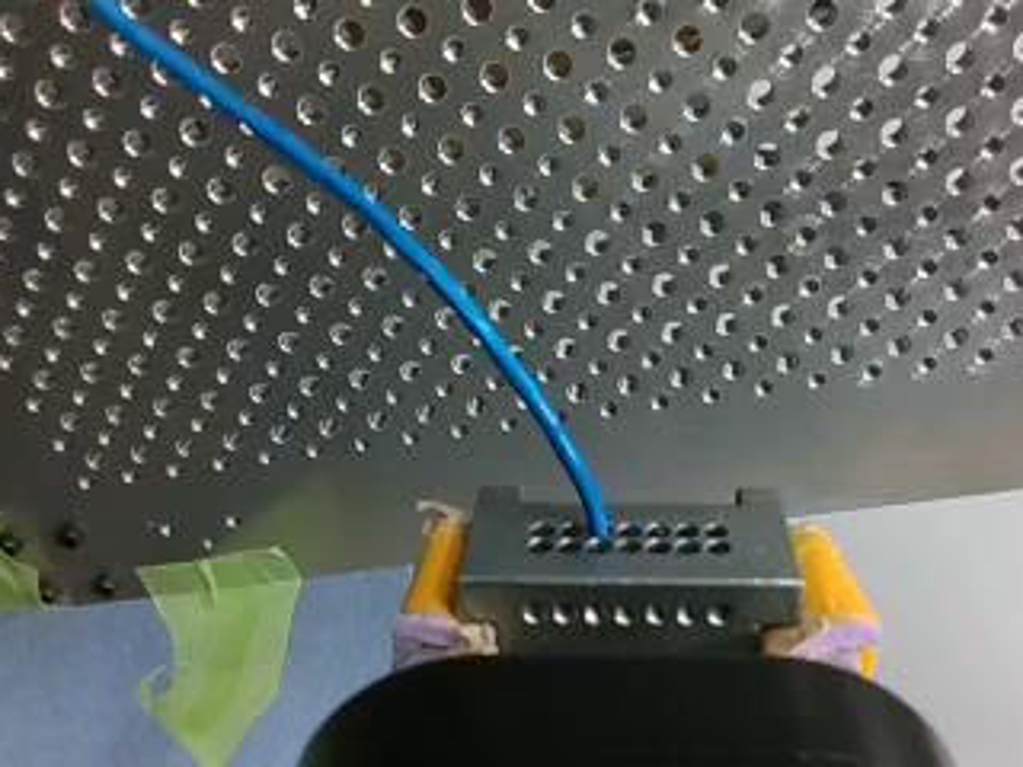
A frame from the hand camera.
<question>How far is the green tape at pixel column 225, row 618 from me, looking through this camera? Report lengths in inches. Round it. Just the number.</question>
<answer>16</answer>
